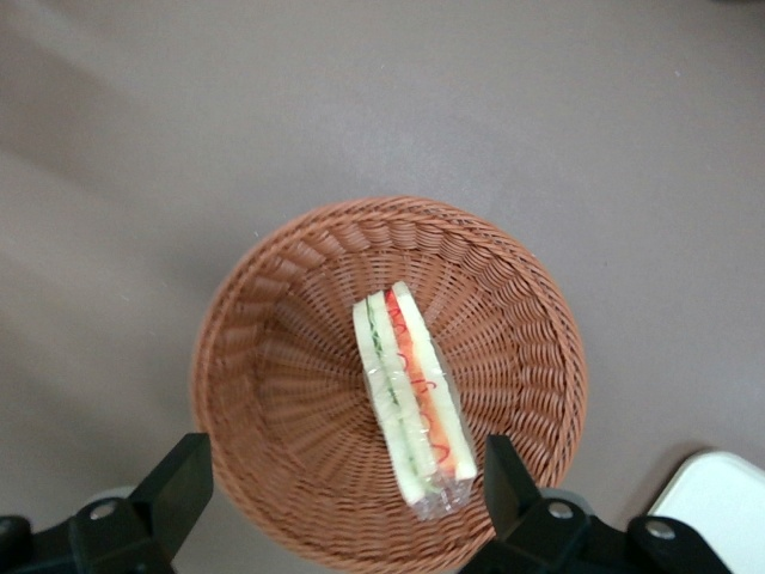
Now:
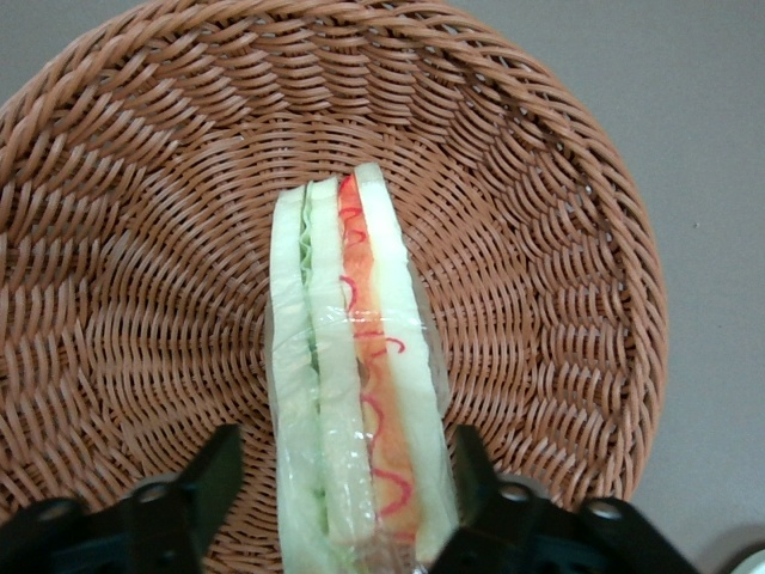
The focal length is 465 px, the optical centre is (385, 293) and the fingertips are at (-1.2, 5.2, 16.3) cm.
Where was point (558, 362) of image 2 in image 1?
[531, 366]
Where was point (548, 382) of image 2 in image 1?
[527, 378]
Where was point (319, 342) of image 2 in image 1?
[395, 390]
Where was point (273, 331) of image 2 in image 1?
[371, 387]
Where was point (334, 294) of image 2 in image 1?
[396, 364]
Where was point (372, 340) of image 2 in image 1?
[419, 384]
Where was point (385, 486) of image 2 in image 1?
[438, 451]
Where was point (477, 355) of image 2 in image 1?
[481, 371]
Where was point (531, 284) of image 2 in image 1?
[506, 322]
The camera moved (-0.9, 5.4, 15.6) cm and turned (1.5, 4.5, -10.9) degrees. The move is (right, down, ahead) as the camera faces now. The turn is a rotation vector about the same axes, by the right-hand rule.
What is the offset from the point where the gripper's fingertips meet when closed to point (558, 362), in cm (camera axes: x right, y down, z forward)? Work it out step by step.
In image 1: (531, 366)
Lens distortion: small
With the camera's turn undone = (531, 366) rotated by (-1.5, -4.5, 10.9) degrees = (475, 399)
Disparity in x = 475 - 558 = -83 px
Pixels from centre = 475 - 385 = 90 px
Depth = (focal length × move right - pixels from centre × move ahead) / disparity = (465 × (-0.9) - 90 × 15.6) / (-83) = (-418.5 - 1404) / (-83) = -1822.5 / (-83) = 22.0 cm
Right of the camera = (x - centre x) × depth / focal length = (558 - 385) × 22.0 / 465 = 8.2 cm
Down from the camera = (y - centre y) × depth / focal length = (362 - 293) × 22.0 / 465 = 3.3 cm
Offset = (right, down, depth) - fingertips = (8.2, 3.3, 22.0) - (-1.2, 5.2, 16.3) = (9.4, -1.9, 5.7) cm
Would closing now pinch that exact spot? no
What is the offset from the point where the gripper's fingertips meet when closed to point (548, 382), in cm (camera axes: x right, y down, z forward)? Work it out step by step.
In image 1: (527, 378)
Lens distortion: small
With the camera's turn undone = (527, 378) rotated by (-1.5, -4.5, 10.9) degrees = (469, 410)
Disparity in x = 469 - 548 = -79 px
Pixels from centre = 469 - 385 = 84 px
Depth = (focal length × move right - pixels from centre × move ahead) / disparity = (465 × (-0.9) - 84 × 15.6) / (-79) = (-418.5 - 1310.4) / (-79) = -1728.9 / (-79) = 21.9 cm
Right of the camera = (x - centre x) × depth / focal length = (548 - 385) × 21.9 / 465 = 7.7 cm
Down from the camera = (y - centre y) × depth / focal length = (382 - 293) × 21.9 / 465 = 4.2 cm
Offset = (right, down, depth) - fingertips = (7.7, 4.2, 21.9) - (-1.2, 5.2, 16.3) = (8.9, -1.0, 5.6) cm
Would closing now pinch that exact spot? no
